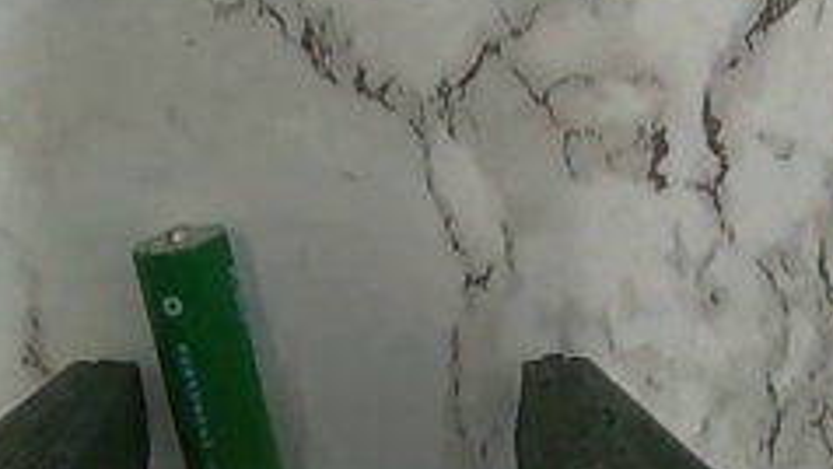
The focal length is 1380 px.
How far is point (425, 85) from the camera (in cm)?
15.0
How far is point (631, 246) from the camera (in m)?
0.155
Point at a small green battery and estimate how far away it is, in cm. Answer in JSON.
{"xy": [187, 267], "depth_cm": 14.3}
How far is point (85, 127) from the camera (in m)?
0.147
